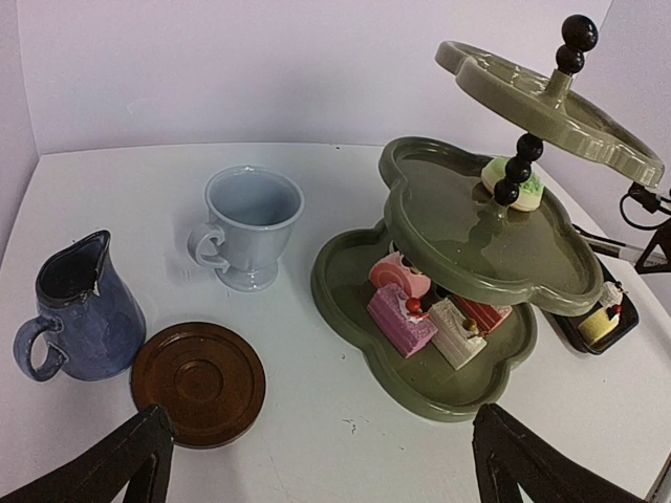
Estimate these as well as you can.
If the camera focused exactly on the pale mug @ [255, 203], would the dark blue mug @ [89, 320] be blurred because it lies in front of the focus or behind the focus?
in front of the focus
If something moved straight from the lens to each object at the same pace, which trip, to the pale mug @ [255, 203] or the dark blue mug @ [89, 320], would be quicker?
the dark blue mug
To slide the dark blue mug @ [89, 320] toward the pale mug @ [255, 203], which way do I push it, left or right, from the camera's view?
right
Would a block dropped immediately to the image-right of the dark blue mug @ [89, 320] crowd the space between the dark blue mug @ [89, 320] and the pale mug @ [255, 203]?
yes
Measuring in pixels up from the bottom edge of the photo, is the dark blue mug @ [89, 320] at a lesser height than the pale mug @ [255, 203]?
yes
